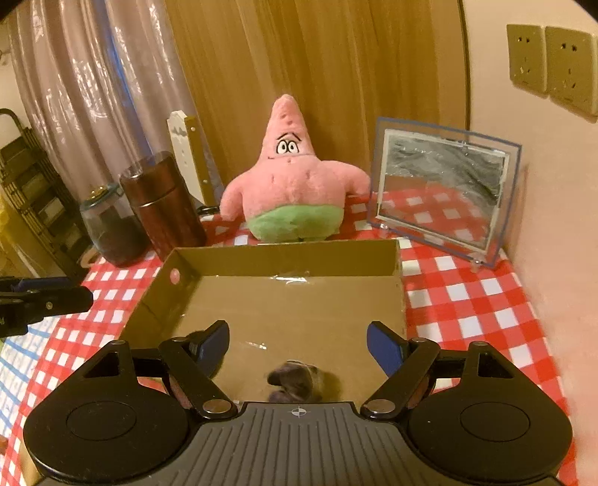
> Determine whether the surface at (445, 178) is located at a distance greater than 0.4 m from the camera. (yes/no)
no
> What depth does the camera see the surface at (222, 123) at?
0.429 m
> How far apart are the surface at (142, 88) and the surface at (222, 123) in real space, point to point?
1.013 m
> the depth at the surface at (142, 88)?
0.990 m
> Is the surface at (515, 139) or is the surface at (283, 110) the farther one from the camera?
the surface at (283, 110)
